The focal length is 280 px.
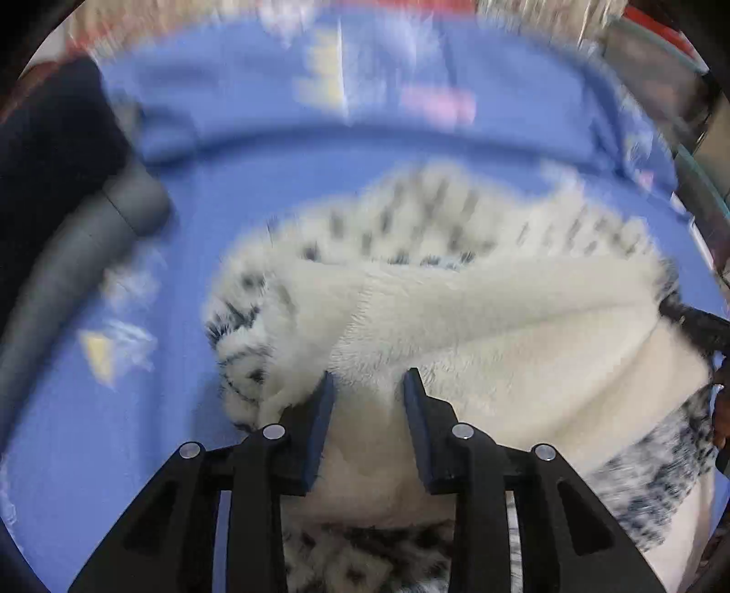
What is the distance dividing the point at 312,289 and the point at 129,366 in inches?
5.09

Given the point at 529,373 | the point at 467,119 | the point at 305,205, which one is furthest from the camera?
the point at 467,119

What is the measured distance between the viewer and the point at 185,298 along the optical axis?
15.5 cm

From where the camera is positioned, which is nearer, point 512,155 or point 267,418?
point 267,418

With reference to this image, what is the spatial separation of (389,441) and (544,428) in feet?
0.238

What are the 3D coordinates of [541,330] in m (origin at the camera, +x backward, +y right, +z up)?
(-0.123, 0.089, -0.010)

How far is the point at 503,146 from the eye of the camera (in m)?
0.248

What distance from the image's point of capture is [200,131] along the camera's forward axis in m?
0.194

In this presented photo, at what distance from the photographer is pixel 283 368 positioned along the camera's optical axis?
117mm

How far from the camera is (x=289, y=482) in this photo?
0.204 ft

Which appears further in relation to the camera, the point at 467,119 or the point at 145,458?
the point at 467,119

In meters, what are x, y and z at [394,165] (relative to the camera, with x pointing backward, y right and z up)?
(-0.230, 0.026, 0.132)

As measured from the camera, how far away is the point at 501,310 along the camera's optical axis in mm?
126

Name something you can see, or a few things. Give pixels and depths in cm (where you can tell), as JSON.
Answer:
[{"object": "dark garment", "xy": [51, 151]}, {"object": "blue bed sheet", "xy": [273, 173], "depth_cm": 21.3}]

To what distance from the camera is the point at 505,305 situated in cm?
12.6

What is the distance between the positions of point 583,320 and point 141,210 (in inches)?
12.01

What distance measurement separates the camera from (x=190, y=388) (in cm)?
12.9
